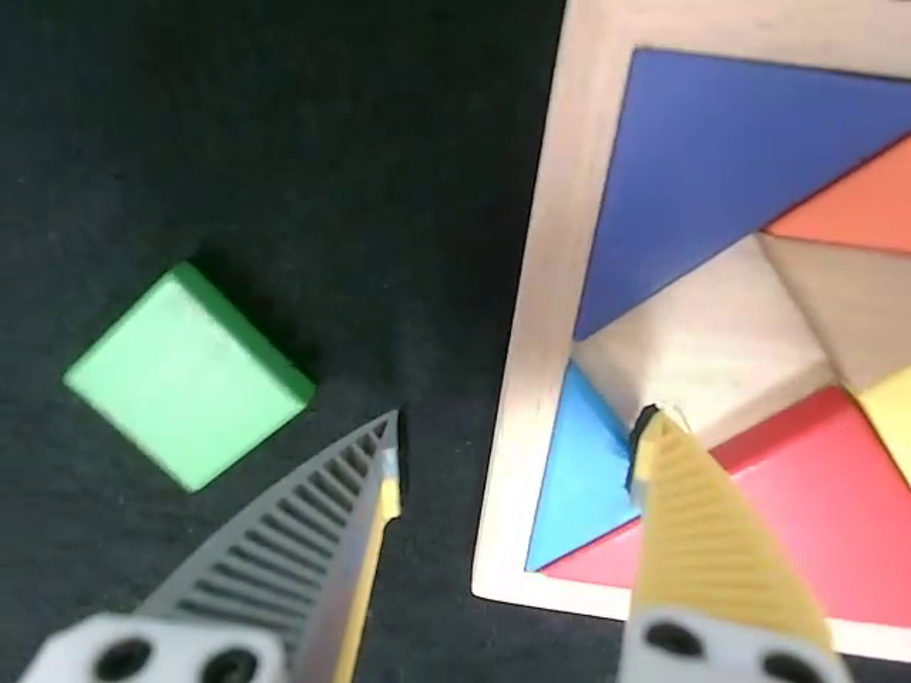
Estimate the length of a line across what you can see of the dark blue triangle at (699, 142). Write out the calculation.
Real size ≈ 3.5 cm
Endpoints: (641, 49), (755, 230)
Apparent size = √((755 − 641)² + (230 − 49)²) = 214 px
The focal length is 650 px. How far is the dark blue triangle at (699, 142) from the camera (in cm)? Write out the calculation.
Depth = focal length × real size ÷ apparent size = 650 × 3.5 ÷ 214 = 10.6 cm
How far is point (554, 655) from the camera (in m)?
0.156
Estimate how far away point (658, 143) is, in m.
0.103
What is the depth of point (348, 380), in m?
0.133
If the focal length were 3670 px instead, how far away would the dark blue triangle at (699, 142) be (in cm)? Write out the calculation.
Depth = focal length × real size ÷ apparent size = 3670 × 3.5 ÷ 214 = 60.0 cm
